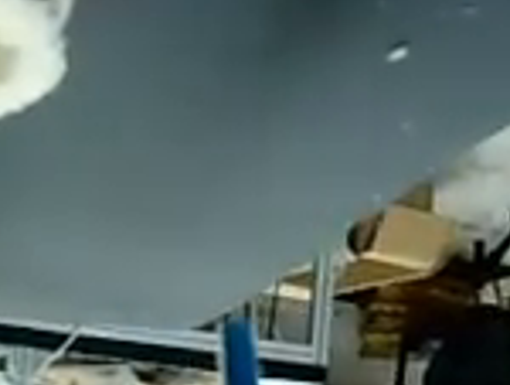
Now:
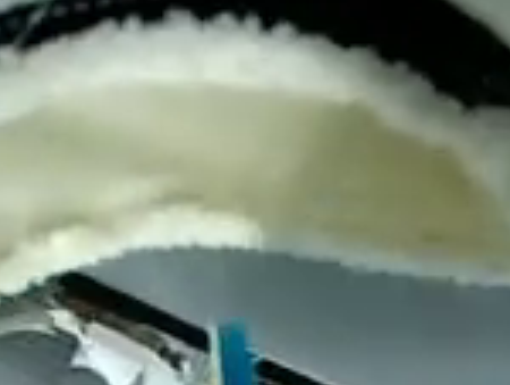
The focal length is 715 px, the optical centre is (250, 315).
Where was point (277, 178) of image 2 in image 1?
out of view
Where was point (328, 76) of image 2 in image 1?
out of view
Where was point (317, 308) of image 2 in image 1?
[64, 245]
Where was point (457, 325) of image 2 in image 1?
[174, 213]
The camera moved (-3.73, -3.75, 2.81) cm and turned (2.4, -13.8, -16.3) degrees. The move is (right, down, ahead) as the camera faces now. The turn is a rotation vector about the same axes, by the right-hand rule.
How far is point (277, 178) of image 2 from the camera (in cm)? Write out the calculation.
Match in image 1: out of view, so can't triangulate
Estimated depth ≈ 12.6 cm
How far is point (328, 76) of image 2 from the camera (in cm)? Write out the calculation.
Match in image 1: out of view, so can't triangulate
Estimated depth ≈ 6.9 cm
